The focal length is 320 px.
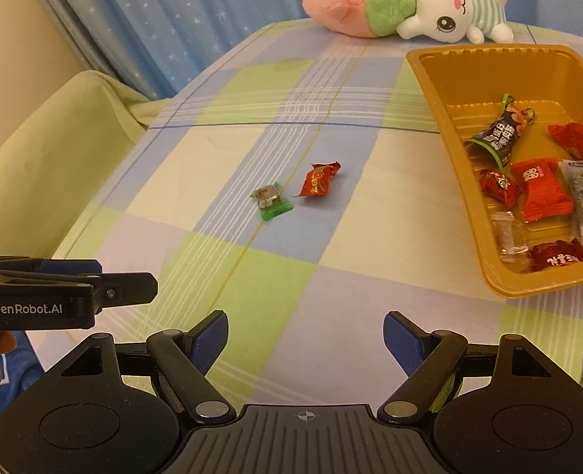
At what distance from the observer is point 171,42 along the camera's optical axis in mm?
970

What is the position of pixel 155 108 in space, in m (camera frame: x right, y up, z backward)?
(-0.540, 0.504, -1.118)

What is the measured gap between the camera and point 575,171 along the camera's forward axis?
18.8 cm

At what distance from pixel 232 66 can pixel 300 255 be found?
0.481m

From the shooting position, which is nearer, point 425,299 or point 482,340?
point 482,340

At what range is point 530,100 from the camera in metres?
0.270

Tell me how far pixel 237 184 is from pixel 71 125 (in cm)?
110.9

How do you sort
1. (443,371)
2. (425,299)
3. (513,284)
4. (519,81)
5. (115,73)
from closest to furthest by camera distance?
(443,371)
(513,284)
(425,299)
(519,81)
(115,73)

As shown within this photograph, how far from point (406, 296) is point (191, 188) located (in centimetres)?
27.4

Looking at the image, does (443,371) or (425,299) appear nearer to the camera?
(443,371)

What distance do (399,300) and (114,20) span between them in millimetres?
1393

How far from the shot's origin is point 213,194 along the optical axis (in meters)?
0.350

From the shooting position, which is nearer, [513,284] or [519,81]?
[513,284]

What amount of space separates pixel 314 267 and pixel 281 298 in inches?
1.39

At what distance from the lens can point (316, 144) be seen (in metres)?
0.342

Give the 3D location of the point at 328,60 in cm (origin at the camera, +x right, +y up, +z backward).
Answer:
(5.7, 28.3, -45.8)

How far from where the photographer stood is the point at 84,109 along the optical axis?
3.360ft

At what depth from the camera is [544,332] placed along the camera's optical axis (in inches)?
6.31

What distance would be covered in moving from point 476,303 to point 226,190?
0.269 meters

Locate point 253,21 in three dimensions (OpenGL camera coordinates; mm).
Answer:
(-115, 618, -775)

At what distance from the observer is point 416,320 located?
20.2 cm

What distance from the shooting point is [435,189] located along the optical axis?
0.843ft

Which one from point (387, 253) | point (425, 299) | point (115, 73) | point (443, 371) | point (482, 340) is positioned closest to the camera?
point (443, 371)
